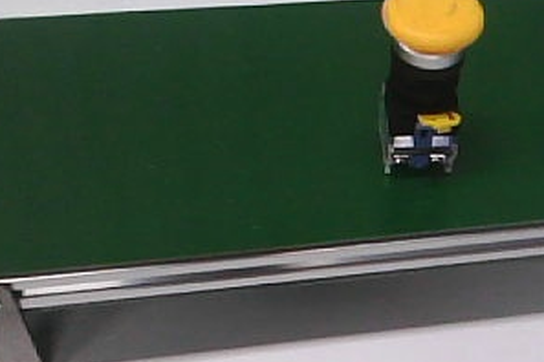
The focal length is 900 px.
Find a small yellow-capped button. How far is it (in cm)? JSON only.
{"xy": [431, 15], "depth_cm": 32.8}
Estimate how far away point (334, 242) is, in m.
0.360
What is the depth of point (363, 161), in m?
0.386
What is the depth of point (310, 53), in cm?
42.2
